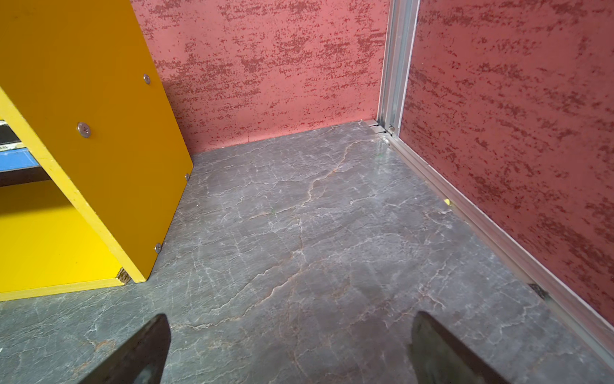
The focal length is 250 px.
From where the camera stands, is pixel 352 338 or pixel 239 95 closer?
pixel 352 338

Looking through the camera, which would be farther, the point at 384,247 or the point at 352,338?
the point at 384,247

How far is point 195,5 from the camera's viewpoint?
33.3 cm

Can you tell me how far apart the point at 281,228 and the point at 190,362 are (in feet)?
0.461

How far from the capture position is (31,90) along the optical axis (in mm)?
138

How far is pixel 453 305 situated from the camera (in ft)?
0.683

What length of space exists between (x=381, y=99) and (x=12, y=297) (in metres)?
0.575

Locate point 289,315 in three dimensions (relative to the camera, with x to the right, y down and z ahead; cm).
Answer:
(-1.6, 9.5, 20.5)

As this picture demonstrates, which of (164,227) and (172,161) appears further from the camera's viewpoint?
(172,161)

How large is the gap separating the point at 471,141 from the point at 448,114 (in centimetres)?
5.3

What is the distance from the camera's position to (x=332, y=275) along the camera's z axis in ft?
0.760

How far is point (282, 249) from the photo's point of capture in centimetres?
25.6

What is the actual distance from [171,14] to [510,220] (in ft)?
1.668

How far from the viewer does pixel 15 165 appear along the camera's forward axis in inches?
5.67

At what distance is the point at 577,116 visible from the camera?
9.19 inches

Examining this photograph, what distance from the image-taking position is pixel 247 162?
386 mm

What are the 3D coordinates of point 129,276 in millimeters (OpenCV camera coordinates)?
(-181, 80, 236)

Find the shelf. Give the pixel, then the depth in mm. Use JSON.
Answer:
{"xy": [72, 70], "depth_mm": 169}
